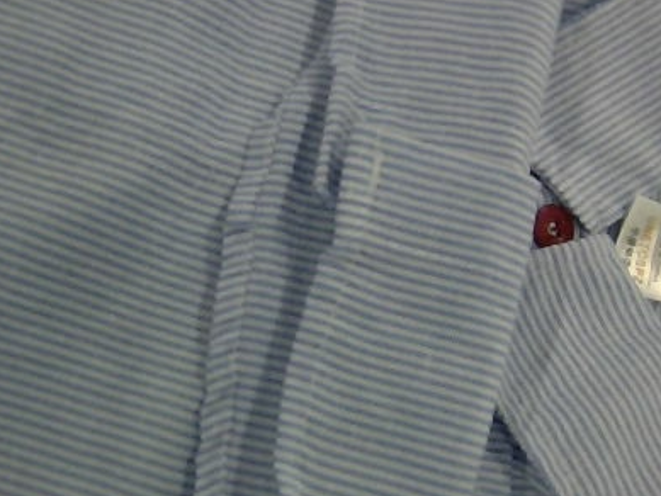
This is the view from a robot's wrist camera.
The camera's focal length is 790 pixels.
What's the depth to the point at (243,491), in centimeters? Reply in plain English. The point at (243,491) appears at a camera distance of 17.0 cm.
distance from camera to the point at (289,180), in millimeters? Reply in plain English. The depth of the point at (289,180) is 192 mm.
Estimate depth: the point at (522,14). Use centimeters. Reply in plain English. The point at (522,14) lies at roughly 21.5 cm from the camera.
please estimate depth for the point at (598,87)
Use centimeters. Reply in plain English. In this image, the depth of the point at (598,87) is roughly 21.8 cm.
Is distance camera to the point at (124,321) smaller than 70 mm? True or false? False
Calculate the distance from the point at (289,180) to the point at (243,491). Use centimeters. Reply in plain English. Taking depth into account, the point at (289,180) and the point at (243,491) are 7.4 cm apart.
